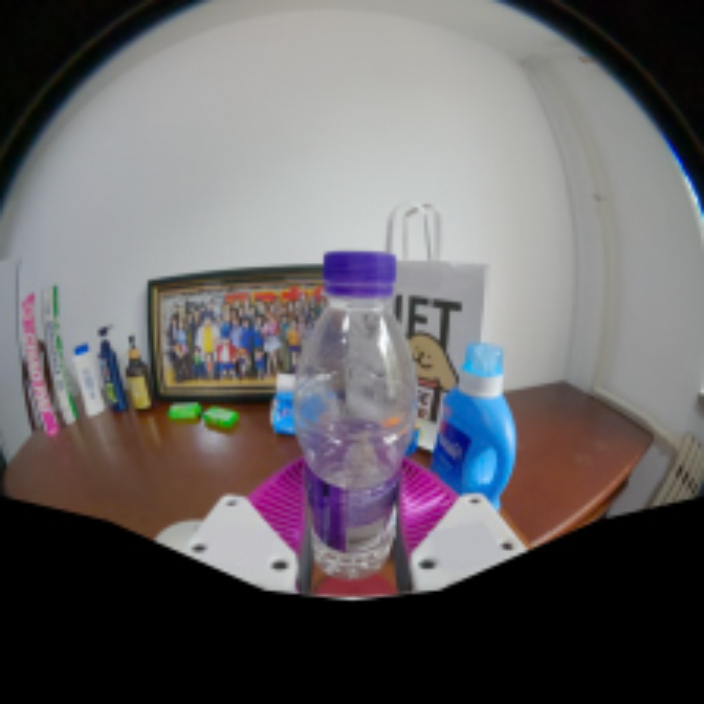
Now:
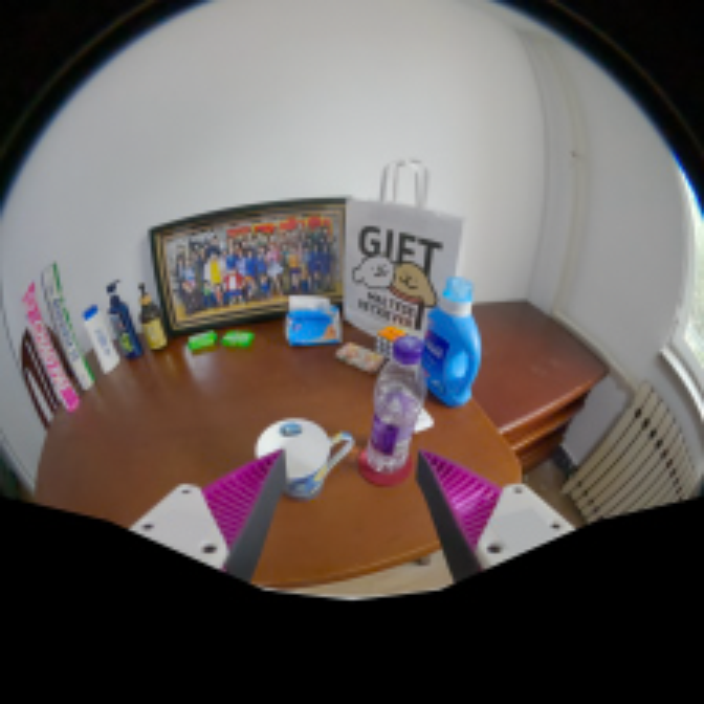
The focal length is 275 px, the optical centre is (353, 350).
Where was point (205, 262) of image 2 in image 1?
[199, 326]
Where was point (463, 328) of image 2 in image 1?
[490, 414]
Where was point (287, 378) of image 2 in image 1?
[259, 471]
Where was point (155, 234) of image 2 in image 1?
[153, 287]
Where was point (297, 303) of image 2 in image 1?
[286, 382]
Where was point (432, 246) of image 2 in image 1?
[448, 309]
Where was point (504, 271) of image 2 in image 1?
[539, 351]
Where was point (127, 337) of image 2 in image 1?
[111, 387]
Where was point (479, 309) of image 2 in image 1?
[512, 396]
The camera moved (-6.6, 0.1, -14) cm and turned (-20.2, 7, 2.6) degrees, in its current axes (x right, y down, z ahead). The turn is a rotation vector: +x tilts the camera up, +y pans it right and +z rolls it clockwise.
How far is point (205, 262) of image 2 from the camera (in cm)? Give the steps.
Same point in image 1: (199, 326)
Lens distortion: too large to triangulate
Depth by eye ~ 67.0 cm
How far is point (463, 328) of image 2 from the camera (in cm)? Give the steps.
Same point in image 1: (490, 414)
Lens distortion: too large to triangulate
Depth by eye ~ 45.3 cm
